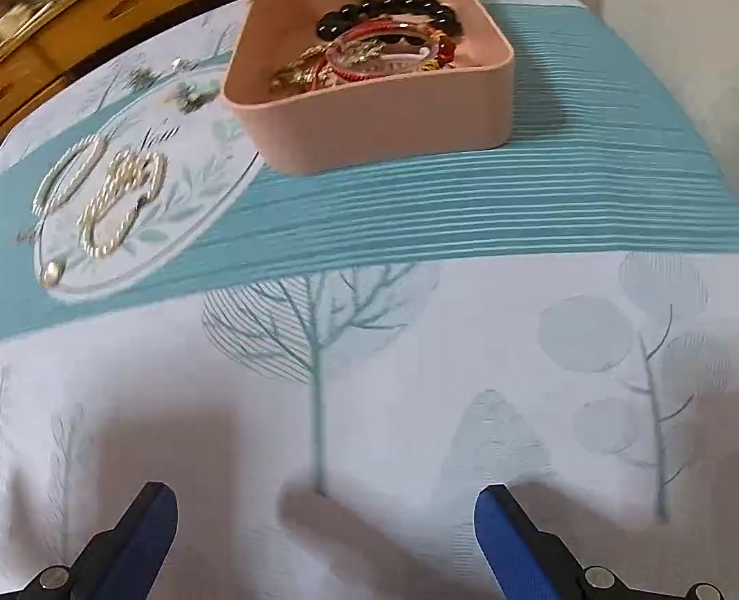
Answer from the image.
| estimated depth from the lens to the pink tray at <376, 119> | 17.5 centimetres |
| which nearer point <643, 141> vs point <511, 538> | point <511, 538> |
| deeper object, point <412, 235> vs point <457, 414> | point <412, 235> |
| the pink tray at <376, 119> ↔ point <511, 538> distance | 16.5 centimetres |
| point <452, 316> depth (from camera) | 15.0 centimetres |
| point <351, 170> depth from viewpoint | 18.6 centimetres |
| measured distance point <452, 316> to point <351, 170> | 8.3 centimetres |
